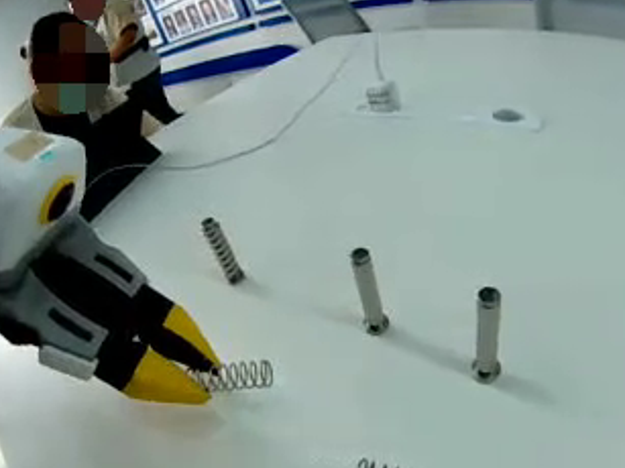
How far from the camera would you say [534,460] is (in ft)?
0.530

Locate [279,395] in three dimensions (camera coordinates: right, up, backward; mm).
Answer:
(-18, -93, -235)

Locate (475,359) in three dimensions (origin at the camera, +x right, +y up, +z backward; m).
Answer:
(0.092, -0.067, -0.220)

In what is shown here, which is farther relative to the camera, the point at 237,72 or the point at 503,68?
the point at 237,72

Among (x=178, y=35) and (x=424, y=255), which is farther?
(x=178, y=35)

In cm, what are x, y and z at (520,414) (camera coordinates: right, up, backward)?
(10.7, -8.6, -18.4)

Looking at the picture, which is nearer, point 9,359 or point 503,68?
point 9,359

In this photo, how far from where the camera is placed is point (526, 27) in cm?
174.8

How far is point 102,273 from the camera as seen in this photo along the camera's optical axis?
0.722 ft

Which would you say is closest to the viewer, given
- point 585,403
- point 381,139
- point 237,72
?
point 585,403

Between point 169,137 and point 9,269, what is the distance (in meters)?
0.664

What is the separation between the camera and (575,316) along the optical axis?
221 mm

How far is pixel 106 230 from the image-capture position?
512 millimetres

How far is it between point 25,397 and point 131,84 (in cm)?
230.2

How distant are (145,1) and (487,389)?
4019mm

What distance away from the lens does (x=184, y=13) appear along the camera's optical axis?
306.8cm

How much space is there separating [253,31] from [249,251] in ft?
9.481

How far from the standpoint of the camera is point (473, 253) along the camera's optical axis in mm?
291

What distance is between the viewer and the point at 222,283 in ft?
1.124

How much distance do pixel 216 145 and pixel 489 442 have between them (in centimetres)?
56.7

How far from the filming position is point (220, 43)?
10.094ft

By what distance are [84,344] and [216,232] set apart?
14.5cm

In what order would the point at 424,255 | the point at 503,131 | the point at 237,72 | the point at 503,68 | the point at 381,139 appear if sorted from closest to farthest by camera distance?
the point at 424,255 < the point at 503,131 < the point at 381,139 < the point at 503,68 < the point at 237,72
